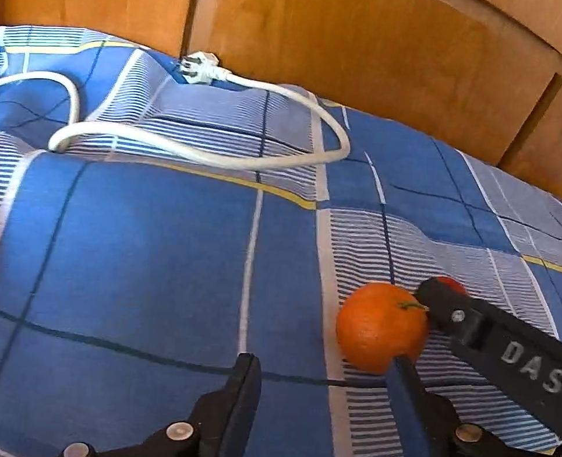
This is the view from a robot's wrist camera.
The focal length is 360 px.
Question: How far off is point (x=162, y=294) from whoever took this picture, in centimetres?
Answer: ~14.2 cm

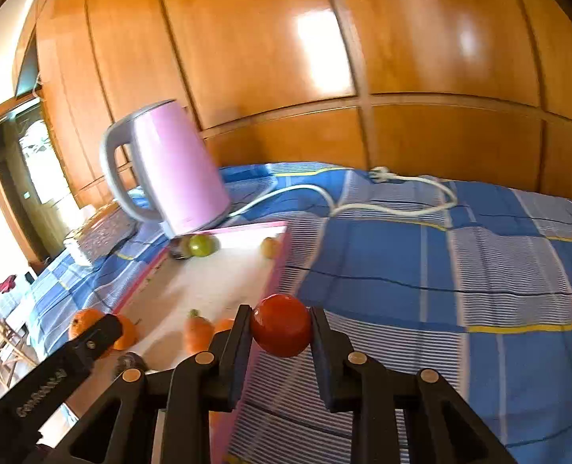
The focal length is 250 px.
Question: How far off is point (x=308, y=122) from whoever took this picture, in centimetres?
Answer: ~44.6 cm

